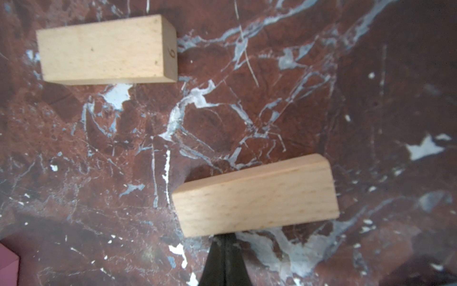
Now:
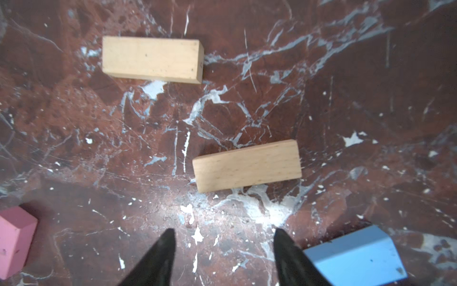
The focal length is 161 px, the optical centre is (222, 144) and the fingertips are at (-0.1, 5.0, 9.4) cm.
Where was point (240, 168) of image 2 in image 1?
[241, 204]
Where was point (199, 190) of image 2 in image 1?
[185, 234]
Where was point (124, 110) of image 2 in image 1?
[87, 127]
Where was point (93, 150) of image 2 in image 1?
[61, 179]
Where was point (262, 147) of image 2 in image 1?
[273, 172]
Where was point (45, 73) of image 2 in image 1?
out of view
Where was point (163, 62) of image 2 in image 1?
[116, 57]
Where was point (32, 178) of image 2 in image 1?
[5, 212]
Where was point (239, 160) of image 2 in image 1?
[237, 194]
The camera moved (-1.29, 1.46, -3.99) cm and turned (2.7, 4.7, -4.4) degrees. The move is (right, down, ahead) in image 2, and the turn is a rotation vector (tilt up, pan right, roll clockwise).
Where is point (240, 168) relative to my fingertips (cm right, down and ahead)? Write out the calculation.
Same point in image 1: (241, 204)
Lens distortion: small
Without the rotation = (241, 204) rotated by (-2.7, -4.7, 4.4) degrees = (223, 213)
Disparity in y = 213 - 168 = 45 px
Pixels from centre = 213 - 144 = 69 px
Depth = (focal length * move down - pixels from centre * move ahead) / disparity = (161 * 1.46 - 69 * (-3.99)) / 45 = (235.06 - (-275.31)) / 45 = 510.37 / 45 = 11.3 cm
Right of the camera = (x - centre x) * depth / focal length = (240 - 222) * 11.3 / 161 = 1.3 cm
Down from the camera = (y - centre y) * depth / focal length = (168 - 144) * 11.3 / 161 = 1.7 cm
Offset = (right, down, depth) - fingertips = (1.3, 1.7, 11.3) - (-0.1, 5.0, 9.4) = (1.4, -3.3, 1.9) cm
Between the fingers? no
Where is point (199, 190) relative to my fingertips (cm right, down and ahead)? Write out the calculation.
Same point in image 1: (185, 234)
Lens distortion: small
Without the rotation = (185, 234) rotated by (-2.7, -4.7, 4.4) degrees = (162, 243)
Disparity in y = 243 - 190 = 53 px
Pixels from centre = 243 - 144 = 99 px
Depth = (focal length * move down - pixels from centre * move ahead) / disparity = (161 * 1.46 - 99 * (-3.99)) / 53 = (235.06 - (-395.01)) / 53 = 630.07 / 53 = 11.9 cm
Right of the camera ≈ -1.7 cm
Down from the camera ≈ 3.2 cm
Offset = (right, down, depth) - fingertips = (-1.7, 3.2, 11.9) - (-0.1, 5.0, 9.4) = (-1.6, -1.8, 2.5) cm
Between the fingers? no
